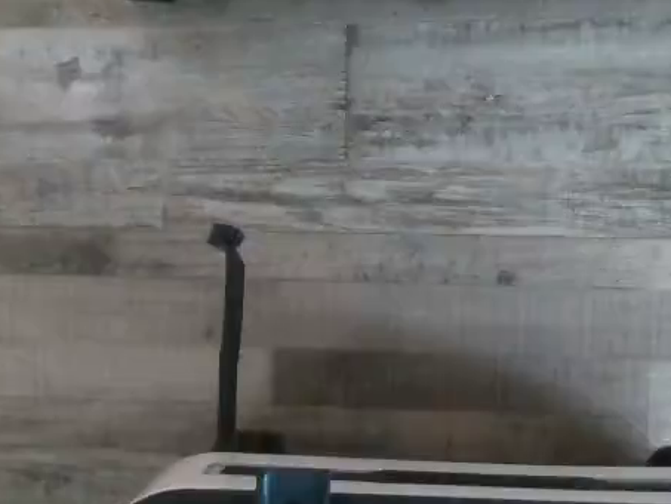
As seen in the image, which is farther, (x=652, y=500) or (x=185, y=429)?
(x=185, y=429)

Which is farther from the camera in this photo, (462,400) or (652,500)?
(462,400)

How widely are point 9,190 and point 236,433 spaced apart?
0.334 metres

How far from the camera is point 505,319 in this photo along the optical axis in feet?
2.797

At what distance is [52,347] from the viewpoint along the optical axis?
0.888 m

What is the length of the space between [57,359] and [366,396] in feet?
1.021

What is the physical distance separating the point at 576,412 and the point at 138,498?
1.487ft

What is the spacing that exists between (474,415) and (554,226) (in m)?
0.194

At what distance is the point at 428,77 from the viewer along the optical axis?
2.810ft

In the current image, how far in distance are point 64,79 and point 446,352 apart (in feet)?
1.524

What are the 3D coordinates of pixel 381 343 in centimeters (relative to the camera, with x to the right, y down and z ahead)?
(4.4, 8.8, 86.2)

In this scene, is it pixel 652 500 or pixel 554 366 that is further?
pixel 554 366

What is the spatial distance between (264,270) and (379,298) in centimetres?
11.6

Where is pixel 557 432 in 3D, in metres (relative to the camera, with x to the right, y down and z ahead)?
(0.208, 0.169, 0.851)

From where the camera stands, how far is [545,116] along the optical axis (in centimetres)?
84.8

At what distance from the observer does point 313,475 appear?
1.707 ft

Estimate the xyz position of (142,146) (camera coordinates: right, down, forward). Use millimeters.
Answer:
(-191, -105, 880)

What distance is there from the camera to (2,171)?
35.15 inches

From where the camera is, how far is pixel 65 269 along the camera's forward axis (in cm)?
88.7

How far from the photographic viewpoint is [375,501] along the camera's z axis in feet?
1.778

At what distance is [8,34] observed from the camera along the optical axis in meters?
0.893
